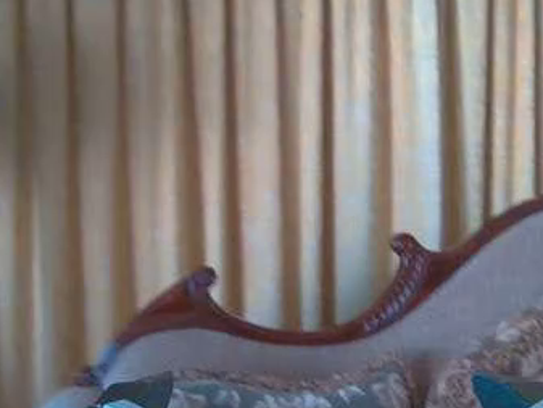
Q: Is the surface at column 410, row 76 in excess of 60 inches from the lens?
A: Yes
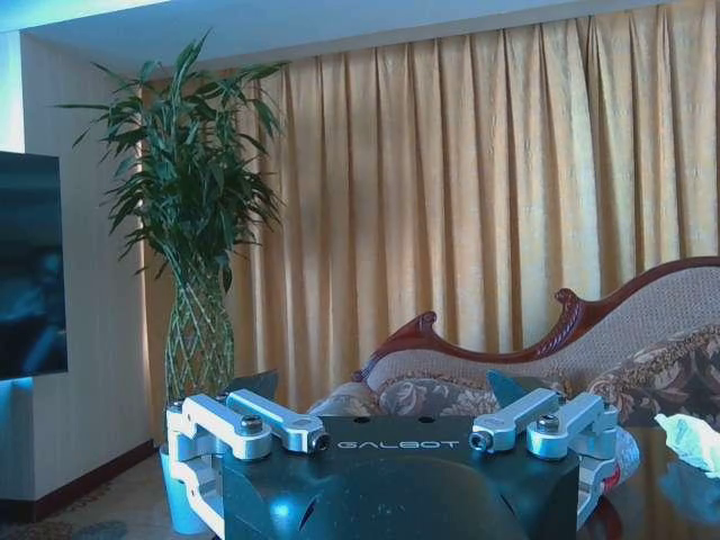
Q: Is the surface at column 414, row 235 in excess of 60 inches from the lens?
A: Yes
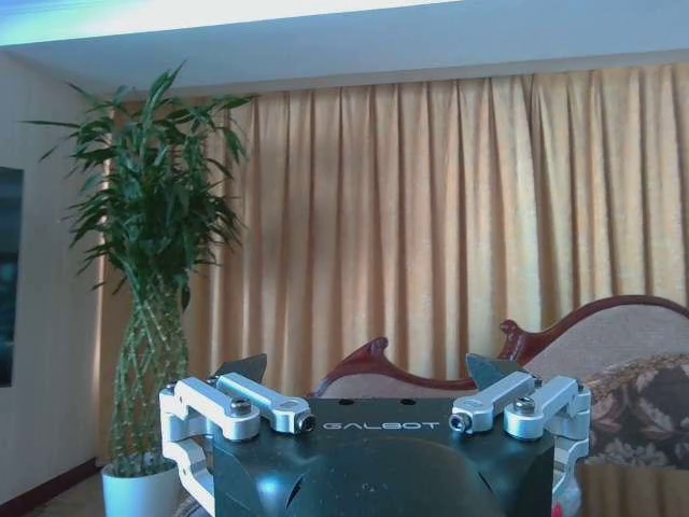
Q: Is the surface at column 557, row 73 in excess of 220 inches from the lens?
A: No
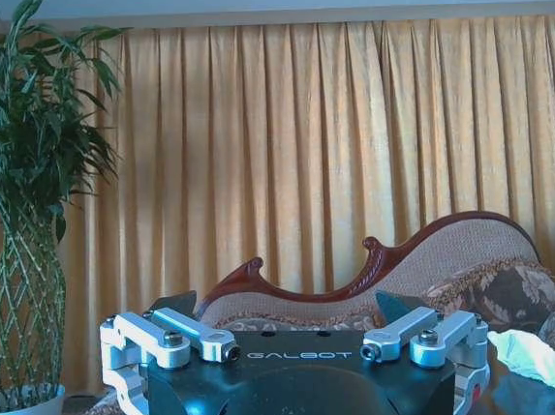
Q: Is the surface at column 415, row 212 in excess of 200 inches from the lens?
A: No
